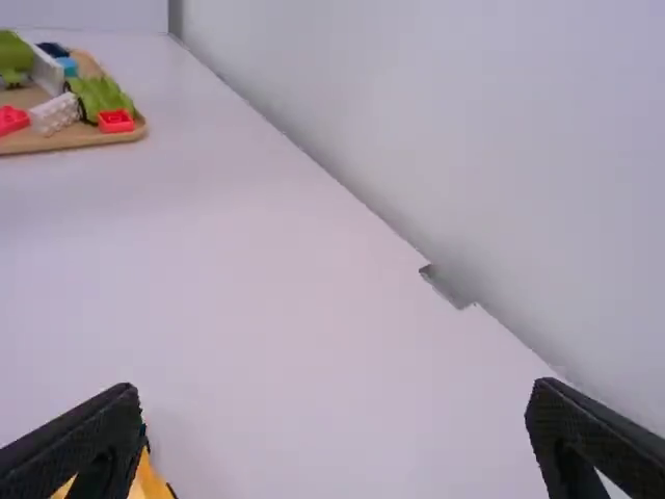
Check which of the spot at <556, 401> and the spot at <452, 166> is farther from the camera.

Between the spot at <556, 401> and the spot at <452, 166>, the more distant from the lens is the spot at <452, 166>.

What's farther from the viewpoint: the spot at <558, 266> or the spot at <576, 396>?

Between the spot at <558, 266> and the spot at <576, 396>, the more distant from the lens is the spot at <558, 266>.

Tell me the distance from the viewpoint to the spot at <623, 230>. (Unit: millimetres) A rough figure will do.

Along the camera's viewing axis, the spot at <623, 230> is 345 mm out.

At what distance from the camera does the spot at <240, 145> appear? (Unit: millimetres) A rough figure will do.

Along the camera's viewing axis, the spot at <240, 145> is 560 mm out.

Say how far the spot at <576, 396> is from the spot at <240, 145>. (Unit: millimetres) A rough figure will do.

Straight-line distance, the spot at <576, 396> to the spot at <240, 145>: 542 mm.

